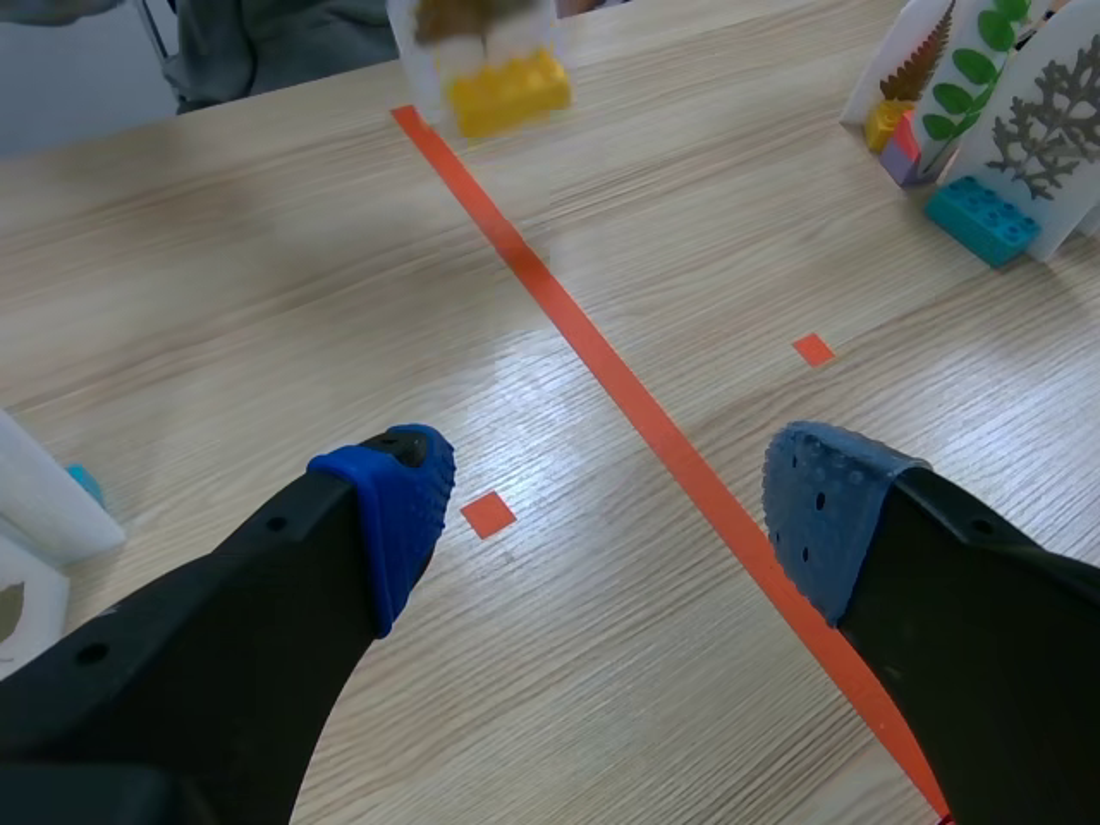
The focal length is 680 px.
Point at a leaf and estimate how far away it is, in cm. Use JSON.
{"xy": [975, 67], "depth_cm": 43.2}
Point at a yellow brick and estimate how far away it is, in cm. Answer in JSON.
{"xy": [884, 119], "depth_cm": 50.0}
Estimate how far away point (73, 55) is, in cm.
85.3
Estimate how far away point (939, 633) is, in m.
0.089
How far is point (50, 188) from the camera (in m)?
0.435
